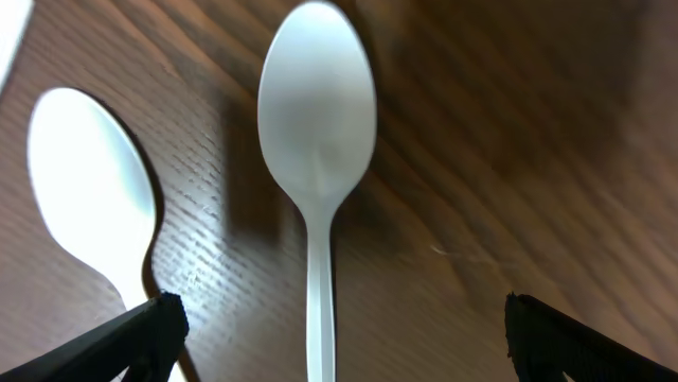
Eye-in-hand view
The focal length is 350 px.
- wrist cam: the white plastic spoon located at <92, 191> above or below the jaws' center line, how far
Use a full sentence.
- From the hand camera's perspective, the white plastic spoon located at <92, 191> is offset from the gripper centerline by 2.0 centimetres up.
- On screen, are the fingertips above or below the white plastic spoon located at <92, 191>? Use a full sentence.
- In the image, the fingertips are below the white plastic spoon located at <92, 191>.
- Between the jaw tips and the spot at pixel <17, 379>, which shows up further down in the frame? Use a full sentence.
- In the frame, the spot at pixel <17, 379> appears further down.
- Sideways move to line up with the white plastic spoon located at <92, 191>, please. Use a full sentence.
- Seen from the wrist camera, the white plastic spoon located at <92, 191> is offset from the fingertips by 8.5 centimetres to the left.
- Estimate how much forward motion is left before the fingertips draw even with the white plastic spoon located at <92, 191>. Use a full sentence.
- Along the tool axis, the white plastic spoon located at <92, 191> sits beyond the tool tip by 3.5 centimetres.
